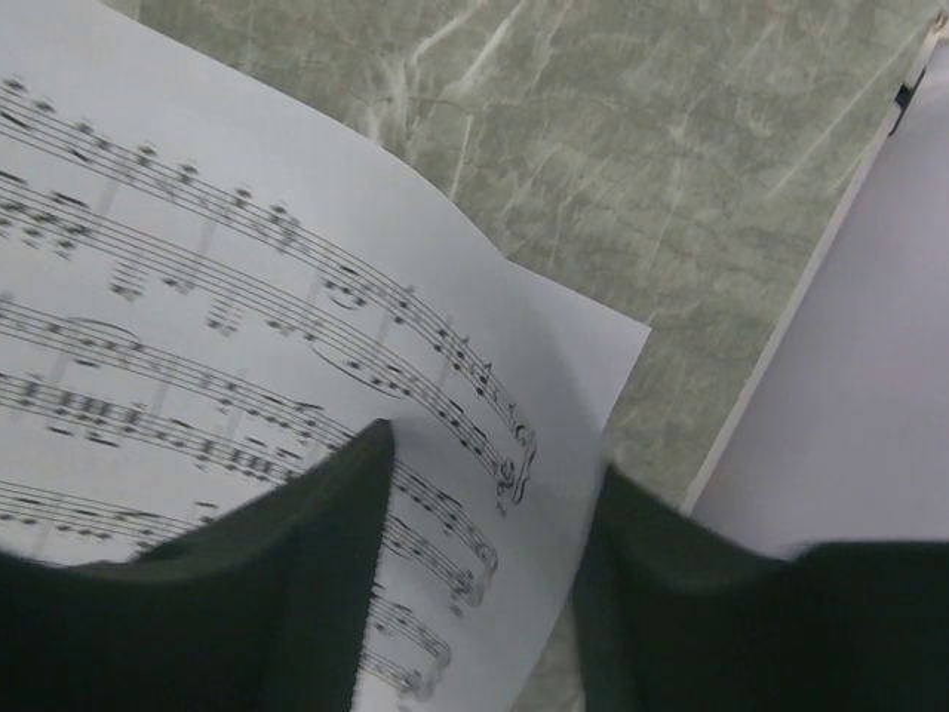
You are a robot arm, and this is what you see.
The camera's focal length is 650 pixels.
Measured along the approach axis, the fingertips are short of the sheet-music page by 24 mm.
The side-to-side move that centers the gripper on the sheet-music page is 68 mm to the left.
